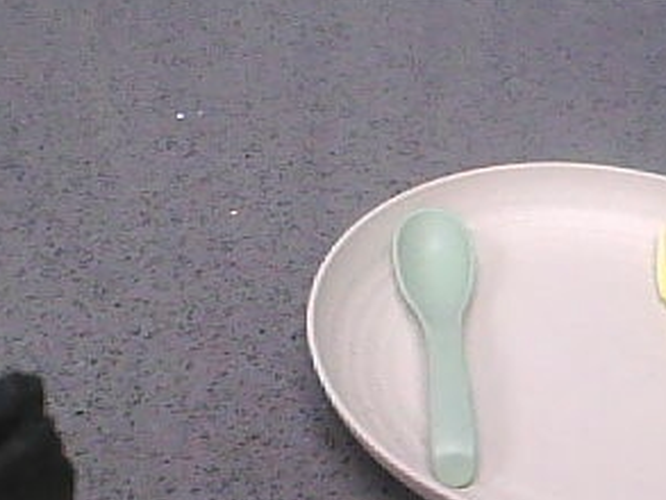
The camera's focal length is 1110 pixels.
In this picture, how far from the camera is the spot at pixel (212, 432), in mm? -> About 424 mm
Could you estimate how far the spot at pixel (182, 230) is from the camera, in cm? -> About 53 cm
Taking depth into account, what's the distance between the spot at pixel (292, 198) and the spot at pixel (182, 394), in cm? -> About 14 cm
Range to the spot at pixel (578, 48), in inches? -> About 27 in
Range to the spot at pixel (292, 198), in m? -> About 0.55 m
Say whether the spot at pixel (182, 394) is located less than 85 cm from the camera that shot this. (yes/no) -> Yes
